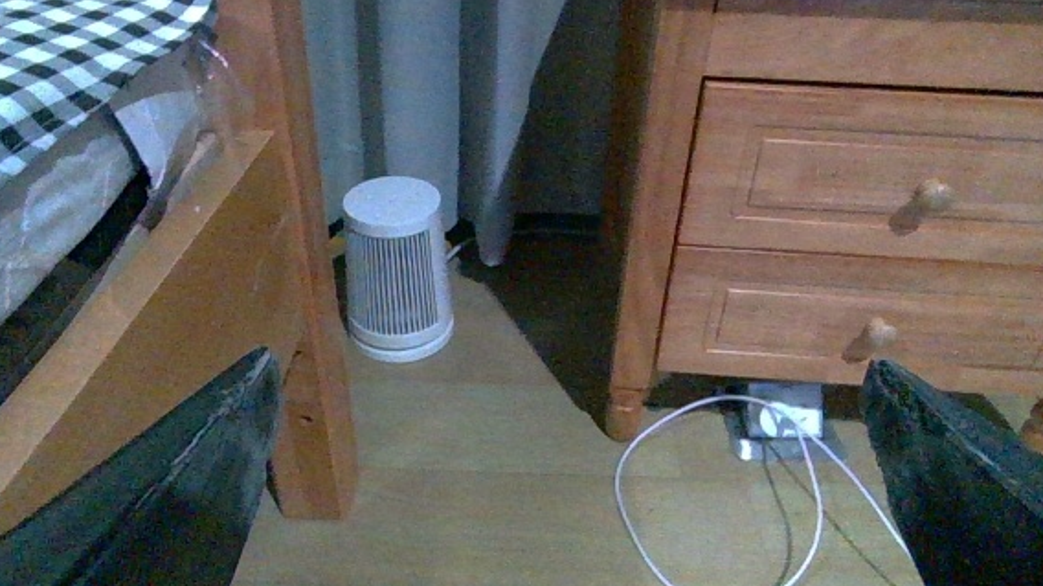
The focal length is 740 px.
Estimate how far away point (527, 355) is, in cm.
93.3
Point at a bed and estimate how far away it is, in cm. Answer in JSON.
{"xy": [46, 146], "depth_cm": 28.7}
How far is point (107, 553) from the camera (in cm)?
6.5
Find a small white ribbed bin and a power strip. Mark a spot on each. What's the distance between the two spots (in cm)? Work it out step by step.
Small white ribbed bin: pixel (395, 269), depth: about 86.5 cm
Power strip: pixel (783, 423), depth: about 79.3 cm
Gap in the image plane: about 46.1 cm
Depth gap = 86.5 - 79.3 = 7.2 cm
Distance = sqrt(gap in the image plane^2 + depth gap^2) = sqrt(46.1^2 + 7.2^2) = 46.7 cm
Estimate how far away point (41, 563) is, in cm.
6.3
